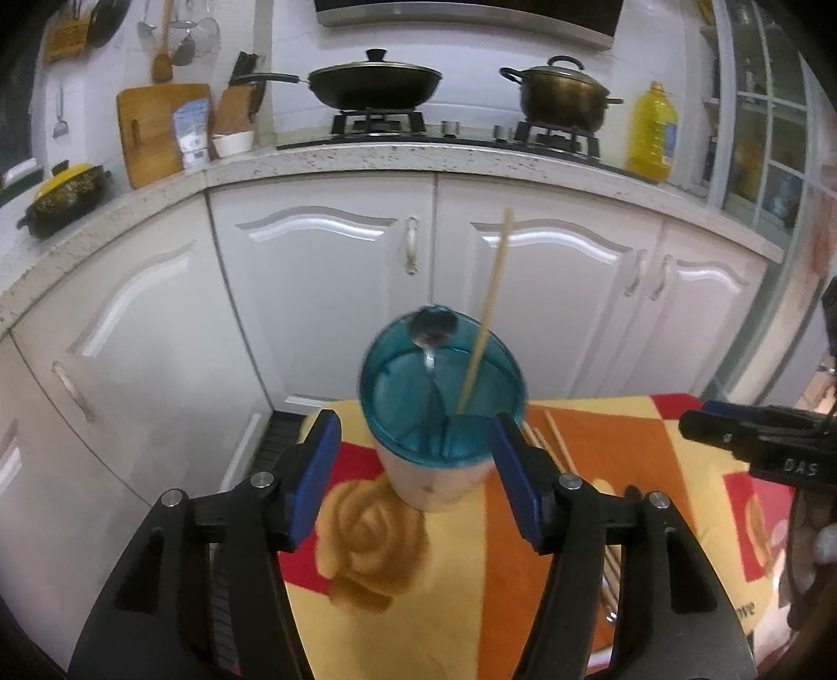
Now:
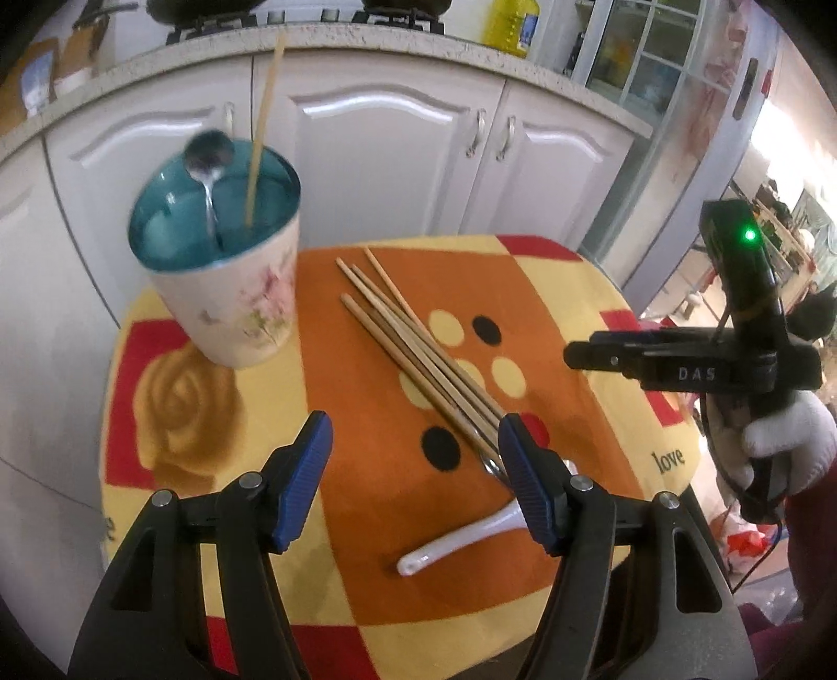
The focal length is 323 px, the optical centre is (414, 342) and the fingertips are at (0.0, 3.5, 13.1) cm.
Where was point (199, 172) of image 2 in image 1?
[422, 342]
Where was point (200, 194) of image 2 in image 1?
[417, 356]
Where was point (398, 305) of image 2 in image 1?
[569, 471]
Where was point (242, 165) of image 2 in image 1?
[462, 339]
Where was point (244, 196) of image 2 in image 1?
[460, 369]
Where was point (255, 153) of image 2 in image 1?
[483, 338]
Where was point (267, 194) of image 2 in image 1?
[487, 377]
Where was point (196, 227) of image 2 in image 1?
[408, 382]
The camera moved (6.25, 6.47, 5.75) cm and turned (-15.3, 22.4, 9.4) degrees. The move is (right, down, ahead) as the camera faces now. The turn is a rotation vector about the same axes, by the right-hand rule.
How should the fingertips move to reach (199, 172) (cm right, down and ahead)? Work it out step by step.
Same point in image 1: (422, 342)
Lens distortion: too large to triangulate
Depth by eye ~ 17.4 cm
Right of the camera ~ -15.8 cm
Down from the camera ~ -12.5 cm
From the fingertips = (right, down, depth) - fingertips = (-15.8, -12.5, 17.4) - (0.0, 3.5, 13.1) = (-15.8, -16.0, 4.3) cm
Between the fingers? no
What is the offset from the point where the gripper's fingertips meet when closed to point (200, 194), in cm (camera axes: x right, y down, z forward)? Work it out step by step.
Same point in image 1: (417, 356)
Lens distortion: too large to triangulate
Depth by eye ~ 18.7 cm
Right of the camera ~ -16.3 cm
Down from the camera ~ -11.2 cm
From the fingertips = (right, down, depth) - fingertips = (-16.3, -11.2, 18.7) - (0.0, 3.5, 13.1) = (-16.3, -14.7, 5.6) cm
Between the fingers? no
